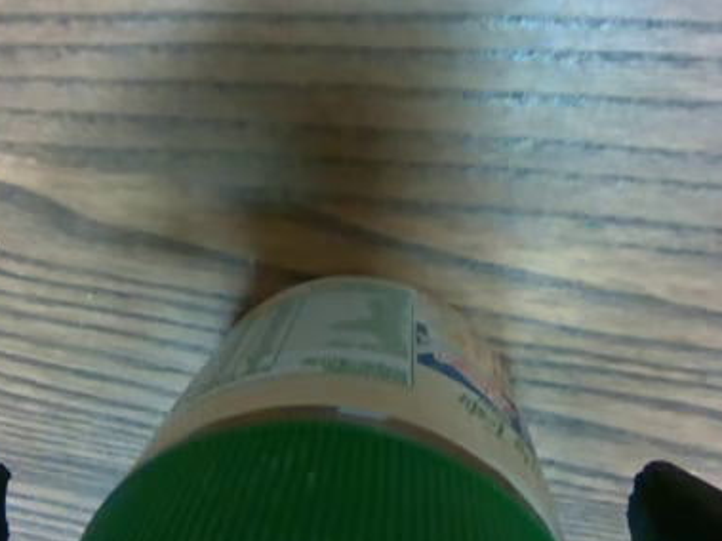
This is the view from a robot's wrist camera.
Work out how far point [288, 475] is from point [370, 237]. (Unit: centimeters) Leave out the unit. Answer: 7.1
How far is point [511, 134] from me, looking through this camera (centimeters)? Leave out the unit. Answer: 12.1
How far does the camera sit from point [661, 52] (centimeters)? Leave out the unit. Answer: 11.5
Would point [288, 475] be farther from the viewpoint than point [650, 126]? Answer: no
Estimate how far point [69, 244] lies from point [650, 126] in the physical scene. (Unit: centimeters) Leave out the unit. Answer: 12.2
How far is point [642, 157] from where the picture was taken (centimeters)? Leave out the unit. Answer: 12.1
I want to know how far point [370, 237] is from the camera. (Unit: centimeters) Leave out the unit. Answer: 12.8
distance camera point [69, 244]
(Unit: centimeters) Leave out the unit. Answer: 13.3
